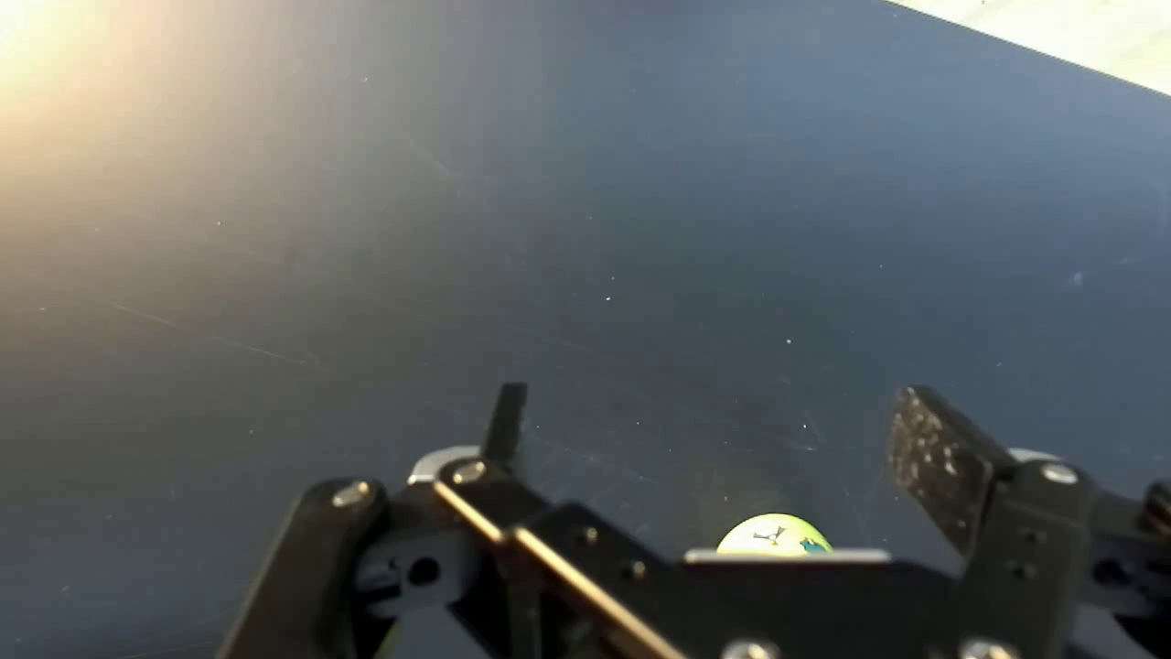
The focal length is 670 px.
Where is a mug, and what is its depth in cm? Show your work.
Pixel: (773, 533)
Endpoints: (728, 532), (824, 536)
Size in pixels = √((824 - 728)² + (536 - 532)²) = 96 px
Actual size ≈ 6.4 cm
Depth = focal length × actual size / size in pixels = 670 × 6.4 / 96 = 44.7 cm
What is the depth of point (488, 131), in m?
0.396
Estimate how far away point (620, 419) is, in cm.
44.0
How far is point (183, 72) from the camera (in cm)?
37.9
